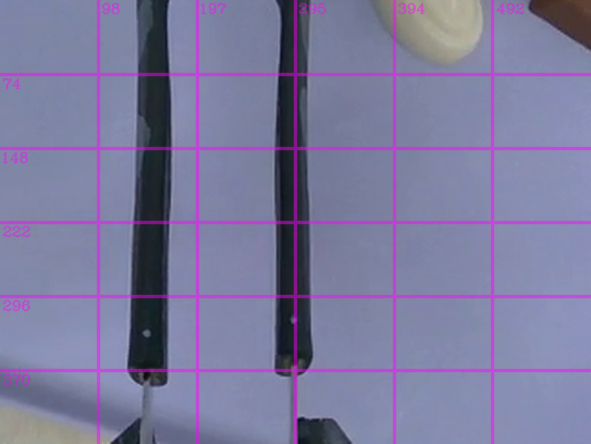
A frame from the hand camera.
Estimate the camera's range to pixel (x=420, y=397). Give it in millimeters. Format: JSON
{"value_mm": 243}
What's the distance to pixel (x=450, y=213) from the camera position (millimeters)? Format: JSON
{"value_mm": 245}
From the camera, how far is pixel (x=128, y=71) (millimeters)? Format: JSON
{"value_mm": 221}
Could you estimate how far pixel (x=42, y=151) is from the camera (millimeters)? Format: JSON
{"value_mm": 216}
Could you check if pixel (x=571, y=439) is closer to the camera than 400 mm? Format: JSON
{"value": true}
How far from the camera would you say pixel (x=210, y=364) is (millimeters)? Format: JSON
{"value_mm": 227}
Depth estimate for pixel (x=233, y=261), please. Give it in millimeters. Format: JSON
{"value_mm": 229}
